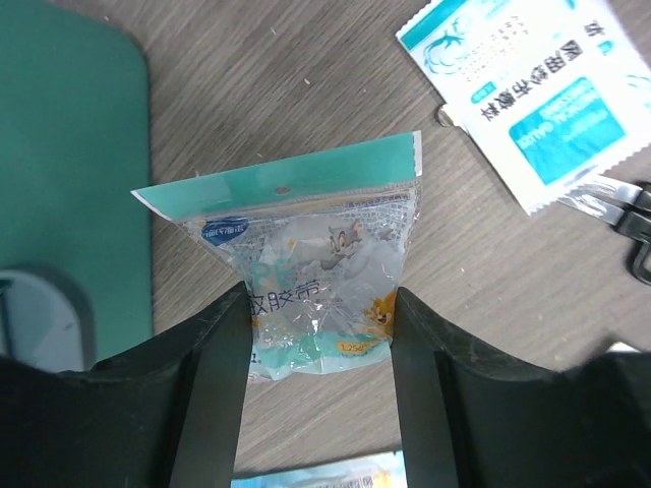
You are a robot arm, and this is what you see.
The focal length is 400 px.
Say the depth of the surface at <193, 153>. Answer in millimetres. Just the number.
208
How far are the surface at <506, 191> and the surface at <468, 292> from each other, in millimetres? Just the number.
55
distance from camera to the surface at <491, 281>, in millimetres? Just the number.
206
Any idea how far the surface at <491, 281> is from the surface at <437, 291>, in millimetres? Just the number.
28
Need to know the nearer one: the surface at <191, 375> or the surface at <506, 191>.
surface at <191, 375>
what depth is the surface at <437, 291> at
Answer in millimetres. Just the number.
212
